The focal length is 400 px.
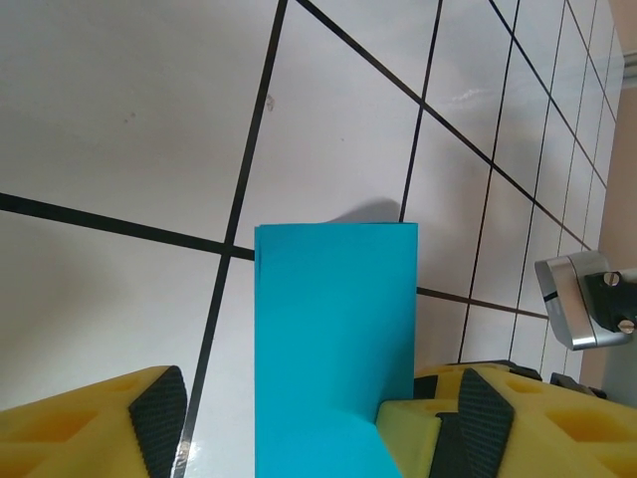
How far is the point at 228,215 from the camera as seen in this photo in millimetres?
136

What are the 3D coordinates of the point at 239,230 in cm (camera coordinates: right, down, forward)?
(-2.7, -0.4, 14.0)

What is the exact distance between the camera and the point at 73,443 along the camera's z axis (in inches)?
2.39

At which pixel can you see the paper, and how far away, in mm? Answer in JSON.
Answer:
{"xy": [333, 340], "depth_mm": 174}

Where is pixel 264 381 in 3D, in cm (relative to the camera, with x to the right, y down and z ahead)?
(-2.0, 5.5, 15.4)

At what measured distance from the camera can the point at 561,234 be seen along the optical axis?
426 mm

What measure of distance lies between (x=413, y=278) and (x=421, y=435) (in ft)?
0.240

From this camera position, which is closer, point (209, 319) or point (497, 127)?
point (209, 319)

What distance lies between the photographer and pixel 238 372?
145 mm

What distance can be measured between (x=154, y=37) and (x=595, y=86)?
54.8 centimetres

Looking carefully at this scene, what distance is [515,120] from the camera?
12.14 inches

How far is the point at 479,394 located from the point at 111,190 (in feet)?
0.350

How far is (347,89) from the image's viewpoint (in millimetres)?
173

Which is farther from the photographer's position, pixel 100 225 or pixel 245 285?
pixel 245 285

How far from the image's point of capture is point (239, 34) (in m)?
0.133

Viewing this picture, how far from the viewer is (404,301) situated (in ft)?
0.650

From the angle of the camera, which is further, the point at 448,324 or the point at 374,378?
the point at 448,324

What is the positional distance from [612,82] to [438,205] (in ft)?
1.607
